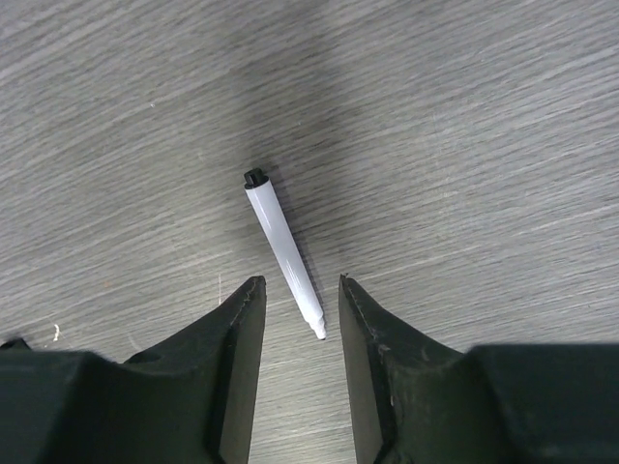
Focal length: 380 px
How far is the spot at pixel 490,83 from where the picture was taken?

12.8 cm

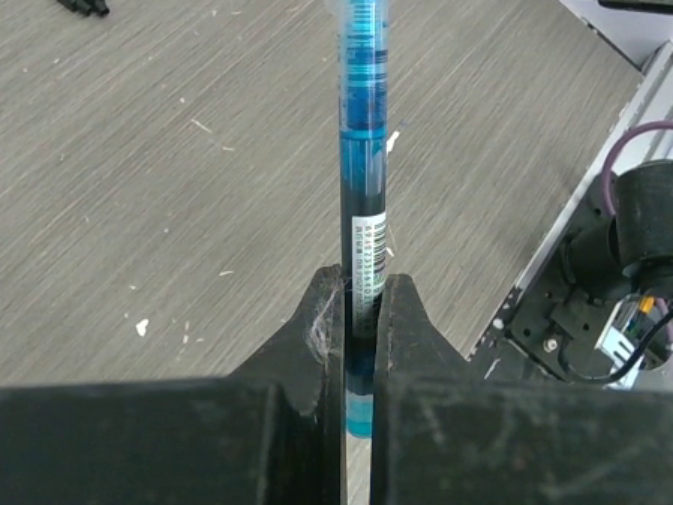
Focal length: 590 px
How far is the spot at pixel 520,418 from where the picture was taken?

3.8 cm

